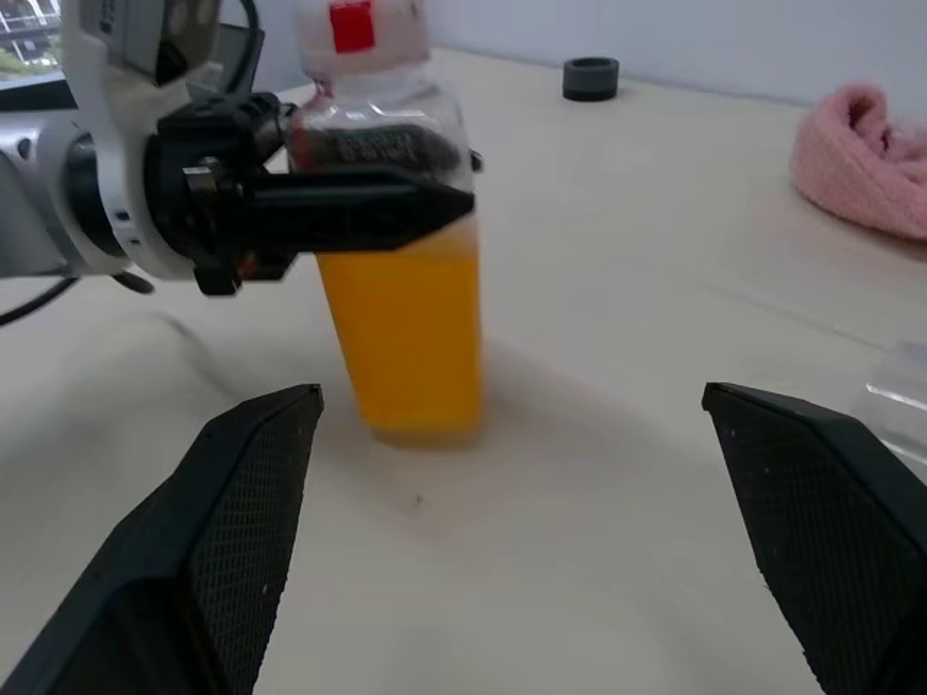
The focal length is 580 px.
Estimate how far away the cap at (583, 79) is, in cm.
63.5
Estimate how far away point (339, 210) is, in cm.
17.4
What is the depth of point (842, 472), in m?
0.068
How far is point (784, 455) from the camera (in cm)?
8.0
